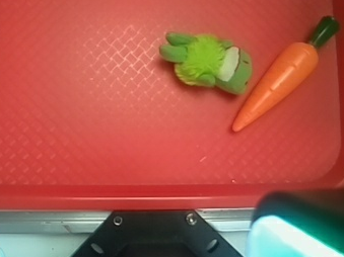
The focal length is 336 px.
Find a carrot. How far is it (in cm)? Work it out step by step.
Position in the image: (279, 84)
Endpoints: (231, 128), (337, 22)
Apparent size = sqrt((337 - 231)**2 + (128 - 22)**2) = 150 px
True size ~ 12.9 cm
Depth = focal length * true size / apparent size = 336 * 12.9 / 150 = 28.9 cm
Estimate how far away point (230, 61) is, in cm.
25.8
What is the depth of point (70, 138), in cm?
28.5
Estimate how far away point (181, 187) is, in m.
0.281
